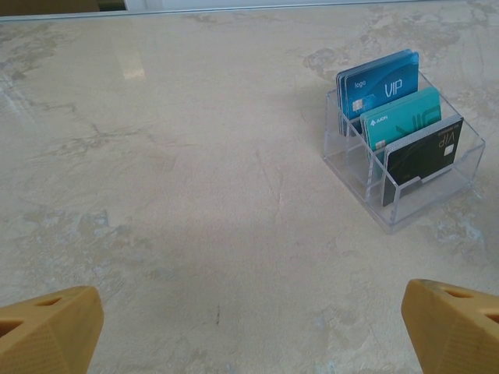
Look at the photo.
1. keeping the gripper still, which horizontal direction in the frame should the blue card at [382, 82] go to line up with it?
left
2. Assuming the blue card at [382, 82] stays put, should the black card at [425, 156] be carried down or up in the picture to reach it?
up
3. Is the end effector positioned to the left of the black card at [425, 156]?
yes
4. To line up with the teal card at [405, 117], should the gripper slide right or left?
right
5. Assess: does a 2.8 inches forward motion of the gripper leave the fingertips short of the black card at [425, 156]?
yes
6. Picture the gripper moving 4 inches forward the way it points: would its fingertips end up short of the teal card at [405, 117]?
yes
